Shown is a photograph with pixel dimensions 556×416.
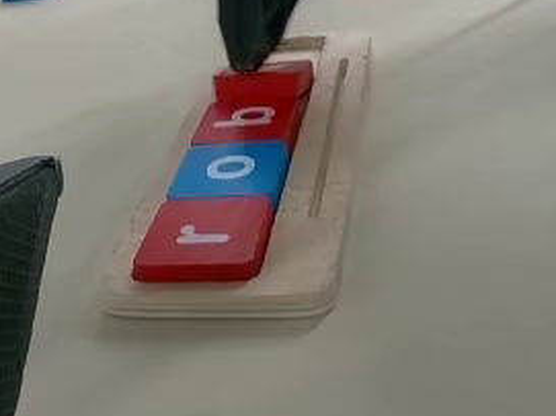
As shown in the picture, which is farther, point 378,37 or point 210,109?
point 378,37

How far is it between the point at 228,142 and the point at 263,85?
32 millimetres

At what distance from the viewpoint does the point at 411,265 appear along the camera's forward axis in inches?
7.83

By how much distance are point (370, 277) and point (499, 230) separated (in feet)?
0.12

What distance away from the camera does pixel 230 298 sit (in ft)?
0.63

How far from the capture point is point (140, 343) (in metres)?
0.19

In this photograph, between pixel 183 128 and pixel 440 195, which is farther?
pixel 183 128

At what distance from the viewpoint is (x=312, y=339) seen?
0.599ft

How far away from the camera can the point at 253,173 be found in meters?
0.23

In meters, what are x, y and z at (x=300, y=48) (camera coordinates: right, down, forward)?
(0.009, -0.061, 0.304)

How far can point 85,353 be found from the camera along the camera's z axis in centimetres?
19.0

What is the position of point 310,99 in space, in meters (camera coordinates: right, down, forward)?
(0.011, -0.036, 0.266)

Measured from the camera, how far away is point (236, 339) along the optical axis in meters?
0.19

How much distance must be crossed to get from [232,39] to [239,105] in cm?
2.4

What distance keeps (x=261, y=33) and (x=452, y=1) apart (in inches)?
4.79

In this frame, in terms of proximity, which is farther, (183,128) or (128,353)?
(183,128)

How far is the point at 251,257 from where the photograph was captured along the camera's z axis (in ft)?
0.64
